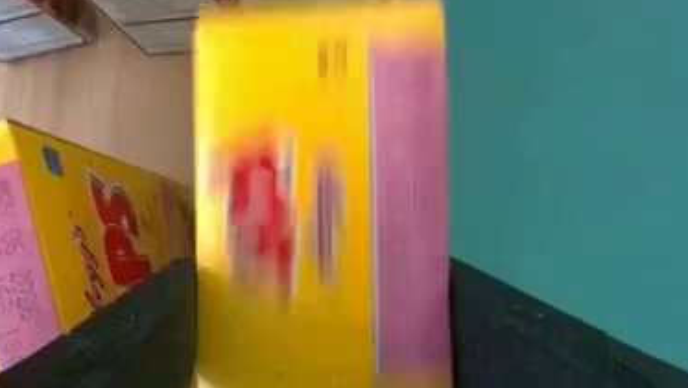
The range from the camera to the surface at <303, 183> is 101 mm.
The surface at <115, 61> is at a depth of 228 mm.
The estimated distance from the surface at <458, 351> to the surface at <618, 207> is 189 mm.
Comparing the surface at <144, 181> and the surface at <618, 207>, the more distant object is the surface at <618, 207>.
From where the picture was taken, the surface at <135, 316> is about 77 mm away.
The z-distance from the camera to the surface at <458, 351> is 98 mm.
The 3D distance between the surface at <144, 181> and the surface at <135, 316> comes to 107 mm.
